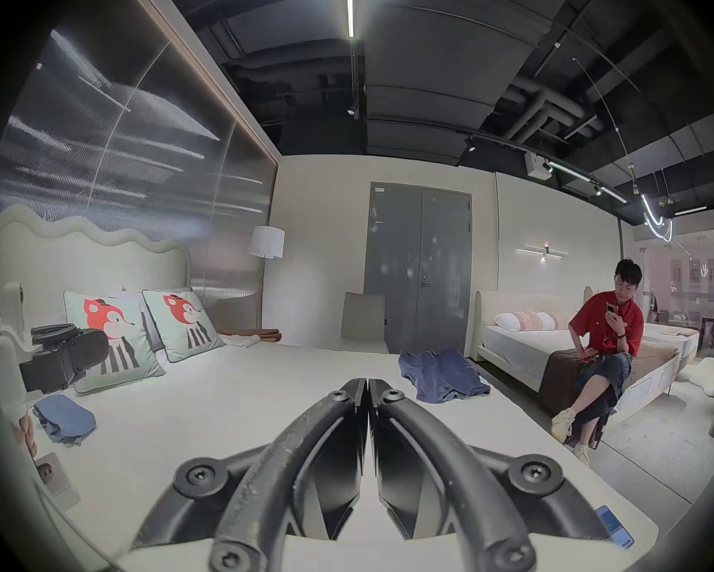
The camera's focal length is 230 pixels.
Prompt: camera-to-pixel column 516, row 172 minus camera-to-pixel column 261, row 241?
Response: 0.65 m

Prompt: camera to pixel column 216, row 278 distance pls
Response: 1.98 m

Prompt: Which sits in front relative to the camera, pixel column 515, row 410 or pixel column 262, row 201?
Response: Pixel column 515, row 410

Prompt: distance camera pixel column 299, row 316
Response: 2.95 m

